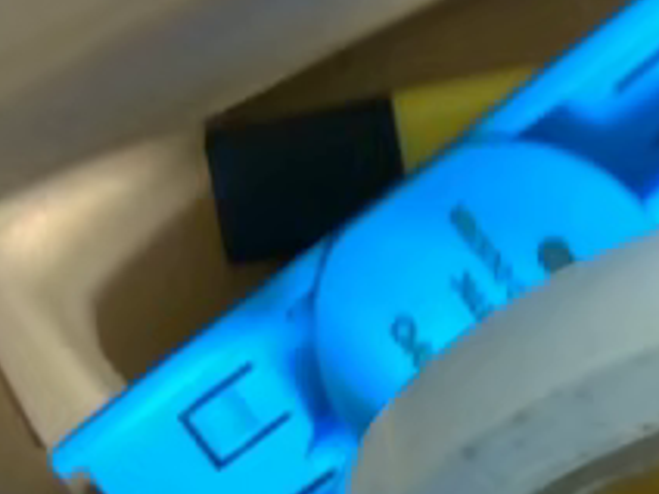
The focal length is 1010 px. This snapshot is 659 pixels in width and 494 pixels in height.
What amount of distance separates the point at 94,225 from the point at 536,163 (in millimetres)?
91

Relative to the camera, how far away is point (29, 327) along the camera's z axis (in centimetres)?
19.8

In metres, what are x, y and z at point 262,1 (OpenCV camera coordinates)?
(-0.007, -0.026, 0.106)

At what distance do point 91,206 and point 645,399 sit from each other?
14.5 centimetres

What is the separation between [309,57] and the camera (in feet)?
0.55

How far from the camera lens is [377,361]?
0.15 m

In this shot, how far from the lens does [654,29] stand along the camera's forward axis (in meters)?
0.15

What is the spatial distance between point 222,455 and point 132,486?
0.054ft

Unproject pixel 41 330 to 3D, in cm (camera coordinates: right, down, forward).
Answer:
(-5.6, 1.6, 19.8)

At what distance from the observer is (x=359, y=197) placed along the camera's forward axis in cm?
17.1

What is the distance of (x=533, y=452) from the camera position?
70 mm

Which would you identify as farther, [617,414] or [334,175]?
[334,175]

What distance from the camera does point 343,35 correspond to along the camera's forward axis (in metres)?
0.17

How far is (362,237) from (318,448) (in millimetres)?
39

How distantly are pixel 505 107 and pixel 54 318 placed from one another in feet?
0.33

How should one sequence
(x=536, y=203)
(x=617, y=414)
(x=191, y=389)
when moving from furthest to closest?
(x=191, y=389), (x=536, y=203), (x=617, y=414)

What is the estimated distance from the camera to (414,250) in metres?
0.14

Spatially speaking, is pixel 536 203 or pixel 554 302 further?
pixel 536 203

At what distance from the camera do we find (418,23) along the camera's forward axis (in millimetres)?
184

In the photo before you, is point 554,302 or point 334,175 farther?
point 334,175

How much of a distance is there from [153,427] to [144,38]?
8.6 centimetres

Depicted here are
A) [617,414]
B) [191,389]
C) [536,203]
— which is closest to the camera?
[617,414]

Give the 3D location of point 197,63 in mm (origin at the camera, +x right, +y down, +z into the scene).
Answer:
(-16, -22, 123)
